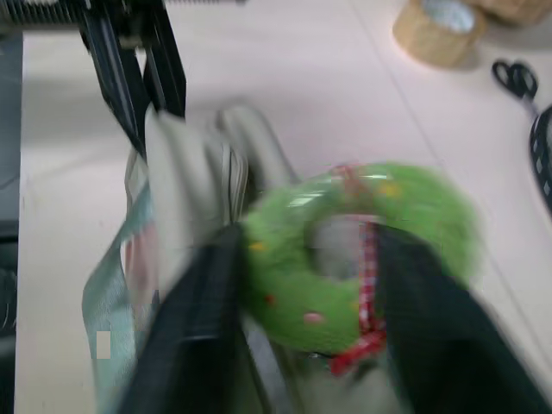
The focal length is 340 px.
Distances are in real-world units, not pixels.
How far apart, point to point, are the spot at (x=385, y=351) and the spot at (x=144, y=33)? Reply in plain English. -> The direct distance between the spot at (x=385, y=351) and the spot at (x=144, y=33) works out to 153 mm.
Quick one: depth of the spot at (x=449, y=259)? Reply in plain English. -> The spot at (x=449, y=259) lies at roughly 91 mm from the camera.
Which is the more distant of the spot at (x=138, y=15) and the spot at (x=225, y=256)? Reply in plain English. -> Of the spot at (x=138, y=15) and the spot at (x=225, y=256), the one farther from the camera is the spot at (x=138, y=15).
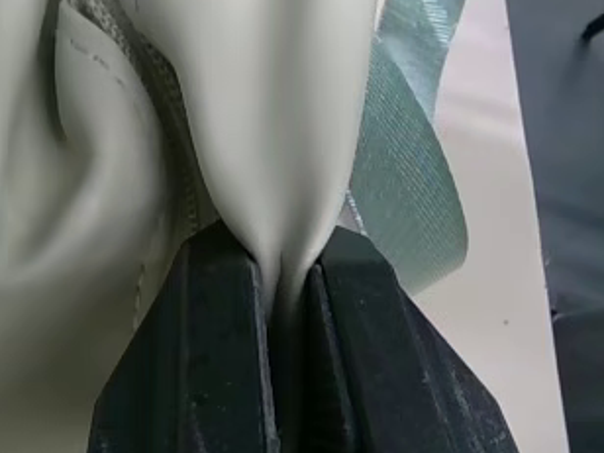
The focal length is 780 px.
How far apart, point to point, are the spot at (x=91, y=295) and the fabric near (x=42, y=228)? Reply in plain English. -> The direct distance between the spot at (x=91, y=295) and the fabric near (x=42, y=228) works out to 10 mm.
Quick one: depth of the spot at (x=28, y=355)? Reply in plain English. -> The spot at (x=28, y=355) lies at roughly 93 mm from the camera.
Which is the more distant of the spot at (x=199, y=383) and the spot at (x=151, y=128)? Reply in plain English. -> Of the spot at (x=199, y=383) and the spot at (x=151, y=128), the one farther from the camera is the spot at (x=151, y=128).
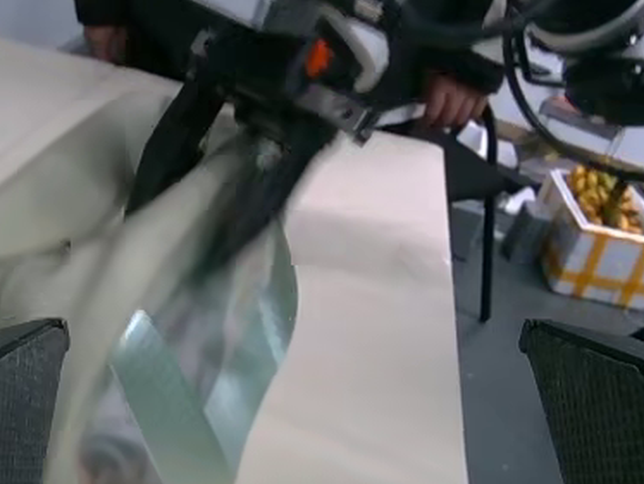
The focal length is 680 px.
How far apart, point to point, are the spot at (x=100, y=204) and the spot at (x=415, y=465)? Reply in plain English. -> The direct distance between the spot at (x=100, y=204) and the spot at (x=415, y=465) works out to 226 mm.
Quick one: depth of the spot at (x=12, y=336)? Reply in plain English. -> The spot at (x=12, y=336) lies at roughly 85 mm from the camera.
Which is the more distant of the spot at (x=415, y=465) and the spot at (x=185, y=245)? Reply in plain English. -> Of the spot at (x=415, y=465) and the spot at (x=185, y=245), the one farther from the camera is the spot at (x=415, y=465).
